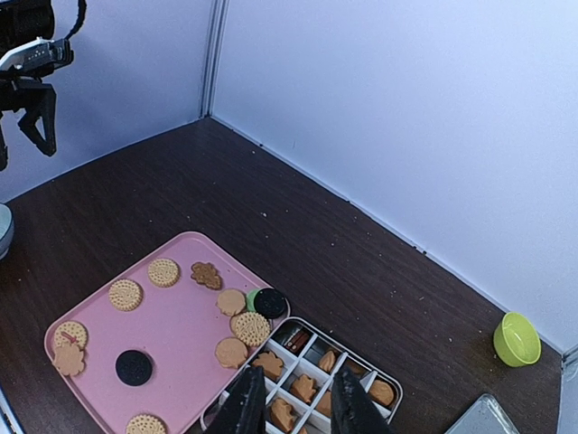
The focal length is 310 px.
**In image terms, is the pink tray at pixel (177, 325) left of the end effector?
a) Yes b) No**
a

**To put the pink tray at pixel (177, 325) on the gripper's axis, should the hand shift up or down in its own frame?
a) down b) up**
a

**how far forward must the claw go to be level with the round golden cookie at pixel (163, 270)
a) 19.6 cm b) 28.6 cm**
b

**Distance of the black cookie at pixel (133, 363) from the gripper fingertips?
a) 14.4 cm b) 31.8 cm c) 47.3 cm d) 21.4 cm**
b

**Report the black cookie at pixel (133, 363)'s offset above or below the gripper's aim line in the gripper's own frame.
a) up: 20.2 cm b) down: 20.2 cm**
b

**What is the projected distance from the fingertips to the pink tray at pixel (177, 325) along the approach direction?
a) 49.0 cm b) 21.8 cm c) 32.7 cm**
b

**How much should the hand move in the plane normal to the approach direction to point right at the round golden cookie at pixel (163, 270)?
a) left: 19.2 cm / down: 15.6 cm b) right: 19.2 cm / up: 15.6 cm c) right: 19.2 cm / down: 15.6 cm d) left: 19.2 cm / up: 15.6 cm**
a

